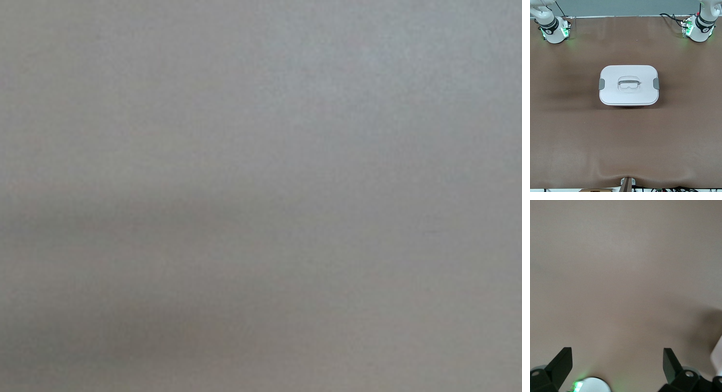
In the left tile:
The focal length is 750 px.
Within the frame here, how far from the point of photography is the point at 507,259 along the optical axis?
0.559 m

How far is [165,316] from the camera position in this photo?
1.863 feet

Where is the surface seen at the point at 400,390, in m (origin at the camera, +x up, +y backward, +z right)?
(-0.150, -0.572, 0.108)

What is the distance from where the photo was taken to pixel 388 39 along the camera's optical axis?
0.542m

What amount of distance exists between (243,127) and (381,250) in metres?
0.137

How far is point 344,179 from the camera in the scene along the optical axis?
0.554 meters

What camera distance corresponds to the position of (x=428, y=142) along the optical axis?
0.550 metres

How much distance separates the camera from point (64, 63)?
548mm

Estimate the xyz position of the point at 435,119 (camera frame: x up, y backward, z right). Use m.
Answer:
(0.055, -0.548, 0.127)

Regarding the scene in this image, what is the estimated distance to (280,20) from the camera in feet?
1.779

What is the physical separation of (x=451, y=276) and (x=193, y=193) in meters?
0.203

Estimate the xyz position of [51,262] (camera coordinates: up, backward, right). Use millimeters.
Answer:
(-51, -564, -158)

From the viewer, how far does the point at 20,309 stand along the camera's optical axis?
22.39 inches

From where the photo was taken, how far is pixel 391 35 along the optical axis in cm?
54.2

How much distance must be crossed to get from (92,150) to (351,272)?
21.3cm

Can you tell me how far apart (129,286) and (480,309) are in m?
0.266

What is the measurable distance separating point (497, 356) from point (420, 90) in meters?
0.210

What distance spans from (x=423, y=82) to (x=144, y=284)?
25.4 cm
